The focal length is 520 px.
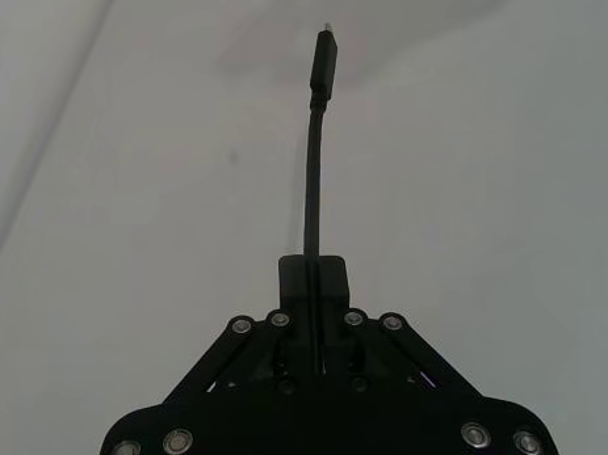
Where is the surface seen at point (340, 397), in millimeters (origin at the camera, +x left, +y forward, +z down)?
(-8, 112, 36)

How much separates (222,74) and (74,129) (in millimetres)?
107

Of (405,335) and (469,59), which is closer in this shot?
(405,335)

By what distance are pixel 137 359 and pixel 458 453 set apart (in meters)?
0.192

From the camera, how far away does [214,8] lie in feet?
1.127

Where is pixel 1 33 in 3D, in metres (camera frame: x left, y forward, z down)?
(0.229, 0.378, -0.148)

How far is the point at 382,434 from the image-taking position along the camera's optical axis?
0.344ft

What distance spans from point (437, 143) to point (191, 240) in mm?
137

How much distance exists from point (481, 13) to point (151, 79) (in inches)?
8.07

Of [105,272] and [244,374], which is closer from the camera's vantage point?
[244,374]

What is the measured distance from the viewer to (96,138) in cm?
32.6

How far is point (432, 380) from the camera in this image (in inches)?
5.34

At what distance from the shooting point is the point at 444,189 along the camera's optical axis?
244 mm

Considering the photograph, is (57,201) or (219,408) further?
(57,201)

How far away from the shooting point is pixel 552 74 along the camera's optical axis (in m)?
0.251

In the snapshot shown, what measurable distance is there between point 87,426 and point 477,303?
19.0cm

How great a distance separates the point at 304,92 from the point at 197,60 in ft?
0.273

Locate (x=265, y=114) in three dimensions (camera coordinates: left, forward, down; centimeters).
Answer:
(2.2, 29.3, -6.5)

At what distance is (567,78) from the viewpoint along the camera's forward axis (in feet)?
0.813

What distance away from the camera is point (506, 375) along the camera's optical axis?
20.5cm

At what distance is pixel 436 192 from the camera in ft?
0.802
